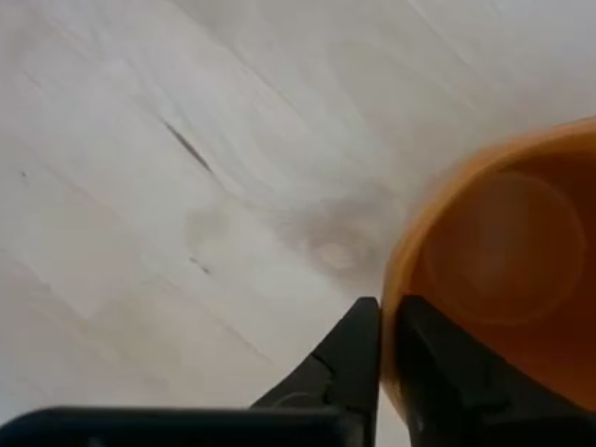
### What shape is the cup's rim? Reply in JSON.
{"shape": "round"}

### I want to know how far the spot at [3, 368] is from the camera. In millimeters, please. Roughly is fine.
242 mm.

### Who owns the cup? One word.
Unknown

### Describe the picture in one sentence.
A black gripper is at the rim of an orange-brown cup, seen from above against a pale, wood-look surface.

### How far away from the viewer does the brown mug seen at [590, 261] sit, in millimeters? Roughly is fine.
150 mm.

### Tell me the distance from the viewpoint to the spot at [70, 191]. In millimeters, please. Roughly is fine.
220 mm.

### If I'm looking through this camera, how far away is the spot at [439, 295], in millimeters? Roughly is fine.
166 mm.

